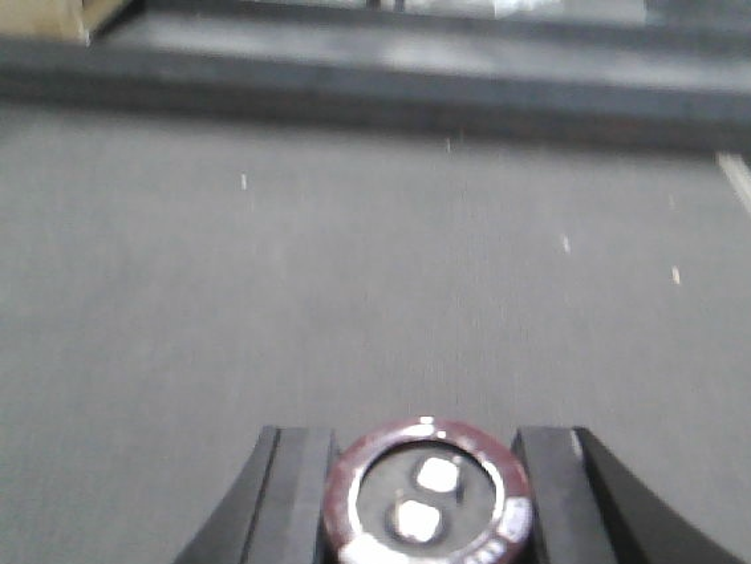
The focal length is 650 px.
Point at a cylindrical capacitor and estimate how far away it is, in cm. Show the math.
Pixel: (429, 516)
Edge pixels: (325, 526), (530, 526)
Size in the image = 530 − 325 = 205 px
Real size ≈ 2.7 cm
Distance = focal length × real size ÷ size in the image = 650 × 2.7 ÷ 205 = 8.6 cm
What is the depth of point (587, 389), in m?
0.469
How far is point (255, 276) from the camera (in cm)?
54.0
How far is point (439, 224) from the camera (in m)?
0.613
